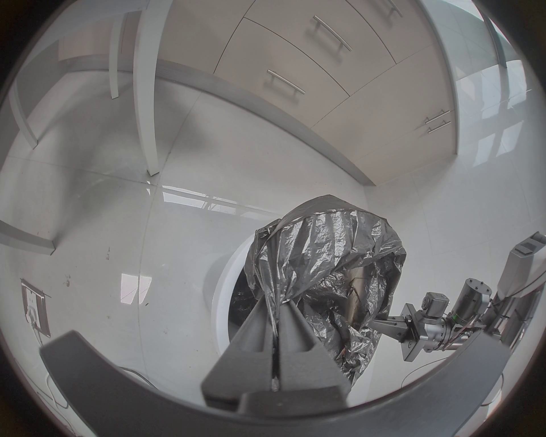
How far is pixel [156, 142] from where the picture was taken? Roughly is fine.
321 mm

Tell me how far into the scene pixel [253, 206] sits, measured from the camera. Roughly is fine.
452 mm

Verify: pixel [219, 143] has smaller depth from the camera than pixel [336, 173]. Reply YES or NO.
YES

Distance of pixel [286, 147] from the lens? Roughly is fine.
635 mm

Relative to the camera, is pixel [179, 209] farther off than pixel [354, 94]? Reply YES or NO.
NO

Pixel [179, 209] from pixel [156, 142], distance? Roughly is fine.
217 mm

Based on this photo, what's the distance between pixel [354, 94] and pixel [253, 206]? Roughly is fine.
568 mm

